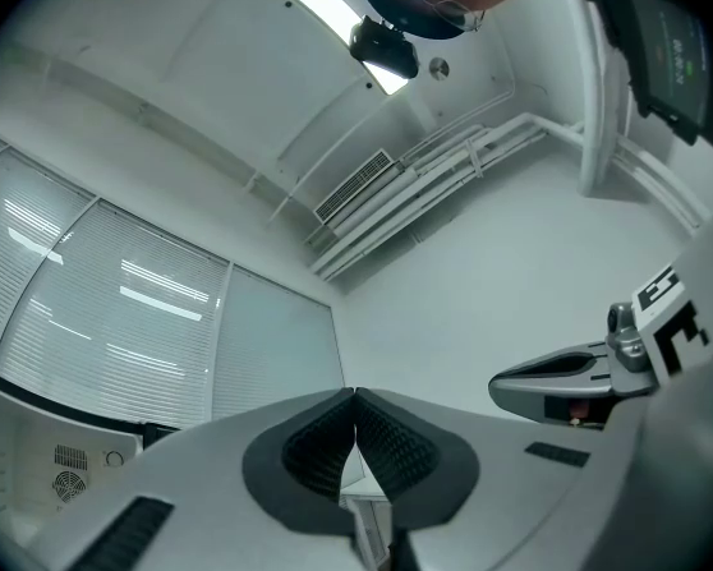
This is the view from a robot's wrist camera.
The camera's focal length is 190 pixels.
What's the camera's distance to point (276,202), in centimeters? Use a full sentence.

The depth of point (276,202) is 210.1 centimeters.

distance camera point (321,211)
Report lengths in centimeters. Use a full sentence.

Looking through the camera, point (321,211) is about 174.1 centimeters away.

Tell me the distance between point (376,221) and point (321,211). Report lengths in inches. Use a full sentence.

The distance from point (376,221) to point (321,211) is 20.7 inches.

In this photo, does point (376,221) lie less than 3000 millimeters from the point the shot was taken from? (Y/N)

Y

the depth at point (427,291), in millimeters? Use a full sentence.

Looking through the camera, point (427,291) is about 1670 millimeters away.

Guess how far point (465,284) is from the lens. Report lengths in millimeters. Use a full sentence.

The distance between the lens and point (465,284) is 1483 millimeters.

